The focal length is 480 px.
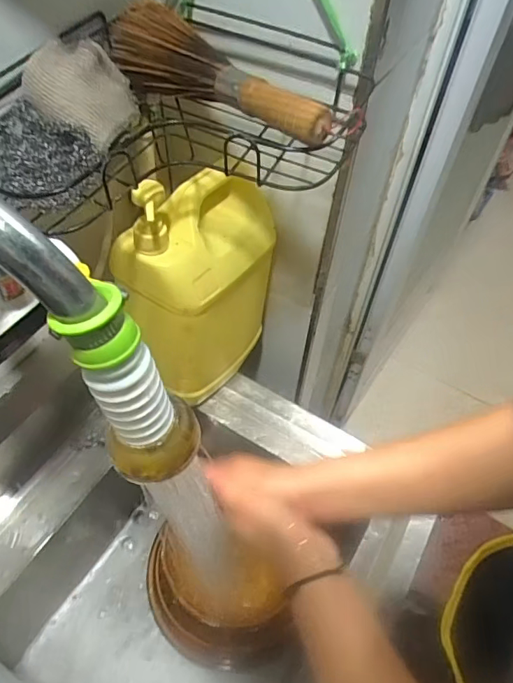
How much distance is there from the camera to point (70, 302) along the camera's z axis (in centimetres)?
16.8

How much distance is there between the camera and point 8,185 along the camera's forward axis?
1.199ft

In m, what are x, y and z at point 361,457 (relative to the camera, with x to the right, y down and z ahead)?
(0.091, 0.101, 0.415)

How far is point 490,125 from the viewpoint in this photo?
1.341 metres

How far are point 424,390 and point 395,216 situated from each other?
0.859m

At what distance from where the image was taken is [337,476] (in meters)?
0.410

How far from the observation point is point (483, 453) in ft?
1.285

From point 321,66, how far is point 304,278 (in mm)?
269

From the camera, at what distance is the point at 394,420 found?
5.011ft

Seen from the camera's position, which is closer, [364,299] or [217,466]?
[217,466]

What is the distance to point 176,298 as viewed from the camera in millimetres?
492

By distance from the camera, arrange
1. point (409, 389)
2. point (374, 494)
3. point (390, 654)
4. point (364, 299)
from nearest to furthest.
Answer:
1. point (390, 654)
2. point (374, 494)
3. point (364, 299)
4. point (409, 389)

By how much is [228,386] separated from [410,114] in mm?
455

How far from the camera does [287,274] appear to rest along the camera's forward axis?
65.6cm

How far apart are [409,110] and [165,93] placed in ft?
1.328

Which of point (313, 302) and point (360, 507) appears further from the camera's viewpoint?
point (313, 302)

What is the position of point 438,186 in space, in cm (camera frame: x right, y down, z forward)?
(34.8, -29.6, 91.7)

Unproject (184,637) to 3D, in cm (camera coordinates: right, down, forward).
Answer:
(-8.4, 34.5, 55.8)

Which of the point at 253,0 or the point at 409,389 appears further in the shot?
the point at 409,389

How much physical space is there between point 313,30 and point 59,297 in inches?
14.97

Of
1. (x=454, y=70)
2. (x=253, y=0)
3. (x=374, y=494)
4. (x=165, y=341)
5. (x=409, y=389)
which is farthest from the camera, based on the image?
(x=409, y=389)

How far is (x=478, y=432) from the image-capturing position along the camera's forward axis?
39.8 cm

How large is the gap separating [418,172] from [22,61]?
626 millimetres
